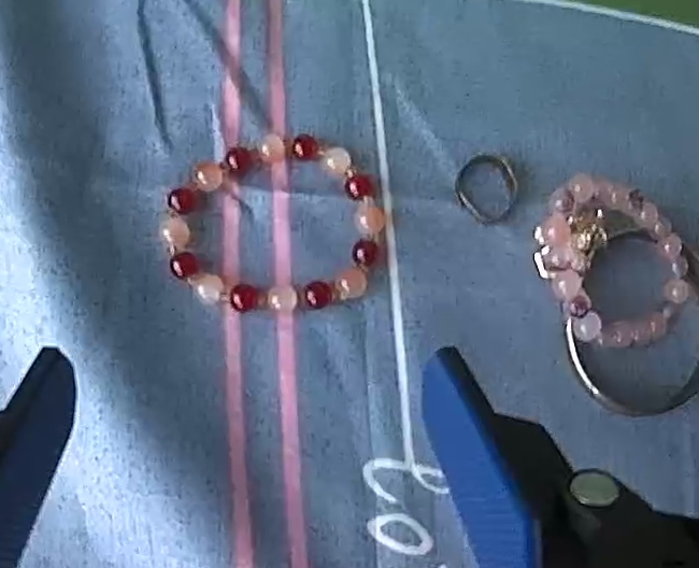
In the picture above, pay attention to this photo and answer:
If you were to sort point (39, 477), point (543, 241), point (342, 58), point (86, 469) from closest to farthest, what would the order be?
point (39, 477) < point (86, 469) < point (543, 241) < point (342, 58)

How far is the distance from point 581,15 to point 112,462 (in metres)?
0.222

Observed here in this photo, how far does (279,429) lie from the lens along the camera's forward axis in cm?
17.3

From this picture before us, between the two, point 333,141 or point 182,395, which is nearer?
point 182,395

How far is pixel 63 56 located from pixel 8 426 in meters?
0.147

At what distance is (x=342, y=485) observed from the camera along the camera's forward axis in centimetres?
17.1

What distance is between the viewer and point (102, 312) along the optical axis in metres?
0.170

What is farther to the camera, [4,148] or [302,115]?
[302,115]

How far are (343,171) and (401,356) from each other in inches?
2.19

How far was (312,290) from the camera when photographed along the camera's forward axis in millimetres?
179

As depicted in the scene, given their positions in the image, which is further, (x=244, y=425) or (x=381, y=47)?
(x=381, y=47)

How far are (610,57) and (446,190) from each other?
0.304 ft

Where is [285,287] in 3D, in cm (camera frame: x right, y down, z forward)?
(-1.7, 0.1, 17.9)

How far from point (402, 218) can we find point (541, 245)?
42 millimetres

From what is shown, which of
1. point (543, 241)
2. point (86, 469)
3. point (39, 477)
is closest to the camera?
point (39, 477)

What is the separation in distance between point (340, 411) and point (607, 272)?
0.095 metres

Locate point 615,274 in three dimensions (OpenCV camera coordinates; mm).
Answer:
(86, -1, 202)

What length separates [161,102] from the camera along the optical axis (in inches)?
7.49

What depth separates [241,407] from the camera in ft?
0.565

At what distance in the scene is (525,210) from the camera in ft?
0.664

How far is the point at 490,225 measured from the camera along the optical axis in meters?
0.199

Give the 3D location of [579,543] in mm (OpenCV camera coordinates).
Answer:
(27, 31, 70)

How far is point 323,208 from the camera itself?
19.1 centimetres
